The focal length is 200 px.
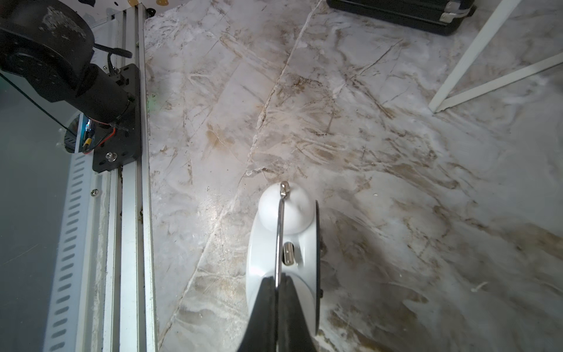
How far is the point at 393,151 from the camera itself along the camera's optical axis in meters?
0.235

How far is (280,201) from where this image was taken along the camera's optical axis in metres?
0.122

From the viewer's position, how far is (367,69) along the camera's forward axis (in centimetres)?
28.8

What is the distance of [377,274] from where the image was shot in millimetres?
191

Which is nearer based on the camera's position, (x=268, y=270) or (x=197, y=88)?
(x=268, y=270)

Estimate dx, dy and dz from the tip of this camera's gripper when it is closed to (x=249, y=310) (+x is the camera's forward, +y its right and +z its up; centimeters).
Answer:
(1.4, -1.6, -1.9)

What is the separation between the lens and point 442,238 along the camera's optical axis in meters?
0.194

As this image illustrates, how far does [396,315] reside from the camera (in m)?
0.177

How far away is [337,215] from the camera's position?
0.218 m

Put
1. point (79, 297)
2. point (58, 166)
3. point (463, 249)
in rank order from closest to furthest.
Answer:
point (463, 249)
point (79, 297)
point (58, 166)

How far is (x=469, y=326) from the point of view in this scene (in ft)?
0.546

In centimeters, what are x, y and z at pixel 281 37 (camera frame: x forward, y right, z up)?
(34.4, 0.8, 22.3)

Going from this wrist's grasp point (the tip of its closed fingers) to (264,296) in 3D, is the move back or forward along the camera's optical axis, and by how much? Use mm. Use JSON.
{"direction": "back", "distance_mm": 17}

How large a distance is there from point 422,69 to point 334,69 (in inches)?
4.68

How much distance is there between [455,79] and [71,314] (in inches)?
18.83

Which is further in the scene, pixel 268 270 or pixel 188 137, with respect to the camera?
pixel 188 137

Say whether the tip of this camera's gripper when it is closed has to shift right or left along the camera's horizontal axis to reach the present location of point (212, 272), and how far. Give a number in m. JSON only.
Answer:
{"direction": "left", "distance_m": 0.072}

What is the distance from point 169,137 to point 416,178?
1.098 ft

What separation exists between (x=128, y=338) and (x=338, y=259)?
232 mm

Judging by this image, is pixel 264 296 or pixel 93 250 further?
pixel 93 250

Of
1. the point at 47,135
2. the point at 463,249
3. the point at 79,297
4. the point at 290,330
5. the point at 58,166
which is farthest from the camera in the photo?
the point at 47,135

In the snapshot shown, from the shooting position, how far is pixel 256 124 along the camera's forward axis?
11.14 inches

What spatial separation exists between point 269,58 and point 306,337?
0.353 meters

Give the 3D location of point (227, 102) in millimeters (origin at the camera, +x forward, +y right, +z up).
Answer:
(308, -79, 105)

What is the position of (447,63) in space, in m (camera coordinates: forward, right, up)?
(0.270, 0.233, 0.142)

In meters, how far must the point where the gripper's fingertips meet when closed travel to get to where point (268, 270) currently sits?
0.020

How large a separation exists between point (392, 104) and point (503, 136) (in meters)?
0.119
